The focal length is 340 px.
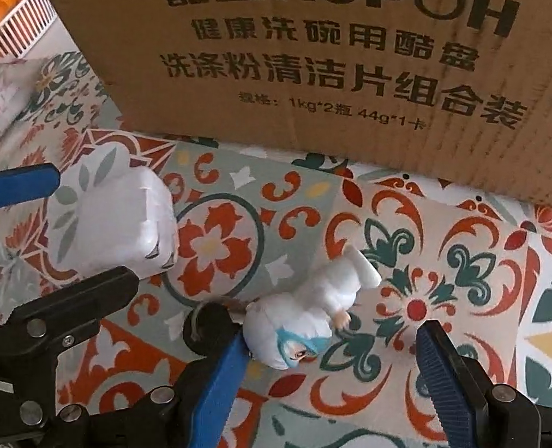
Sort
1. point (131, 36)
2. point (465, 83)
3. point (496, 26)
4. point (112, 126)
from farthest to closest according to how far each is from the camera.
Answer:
point (112, 126), point (131, 36), point (465, 83), point (496, 26)

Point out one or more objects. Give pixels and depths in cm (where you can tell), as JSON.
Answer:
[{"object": "small white figurine", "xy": [304, 322], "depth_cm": 10.4}, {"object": "large cardboard box", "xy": [381, 30], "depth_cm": 8.0}, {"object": "dark ring", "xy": [209, 330]}]

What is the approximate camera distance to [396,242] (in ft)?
0.44

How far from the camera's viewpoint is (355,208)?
0.14 meters

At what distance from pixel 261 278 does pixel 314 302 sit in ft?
0.12

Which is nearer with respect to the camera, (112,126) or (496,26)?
(496,26)

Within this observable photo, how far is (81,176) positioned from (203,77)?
118mm

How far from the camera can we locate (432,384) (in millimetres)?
88

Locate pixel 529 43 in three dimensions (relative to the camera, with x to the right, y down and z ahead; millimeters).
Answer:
(64, -50, 60)

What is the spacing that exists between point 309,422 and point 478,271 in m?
0.09

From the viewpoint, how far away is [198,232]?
0.503 ft

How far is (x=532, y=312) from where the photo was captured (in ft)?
0.35

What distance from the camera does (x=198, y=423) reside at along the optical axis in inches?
2.72

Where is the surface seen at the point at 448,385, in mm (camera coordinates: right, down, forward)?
(46, 44, 75)

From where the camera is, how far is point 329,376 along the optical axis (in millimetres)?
116

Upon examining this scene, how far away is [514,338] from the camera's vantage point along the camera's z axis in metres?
0.10

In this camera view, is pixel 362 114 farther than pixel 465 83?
Yes
